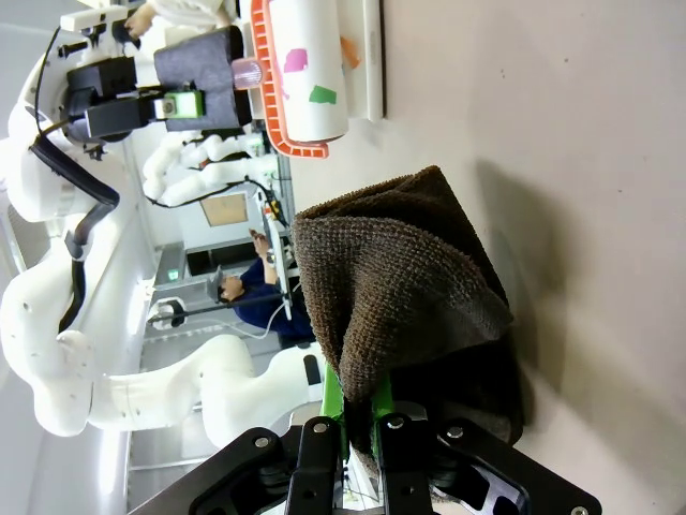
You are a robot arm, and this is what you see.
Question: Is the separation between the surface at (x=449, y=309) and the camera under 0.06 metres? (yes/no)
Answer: no

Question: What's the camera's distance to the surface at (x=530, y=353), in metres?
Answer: 0.163 metres

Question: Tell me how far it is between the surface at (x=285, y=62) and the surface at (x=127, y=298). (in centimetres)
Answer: 447.4 centimetres

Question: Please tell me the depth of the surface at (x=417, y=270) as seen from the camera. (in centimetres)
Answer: 11.5 centimetres

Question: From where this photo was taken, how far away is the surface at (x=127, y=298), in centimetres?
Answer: 396.7 centimetres

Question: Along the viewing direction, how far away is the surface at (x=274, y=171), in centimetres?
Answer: 193.5 centimetres

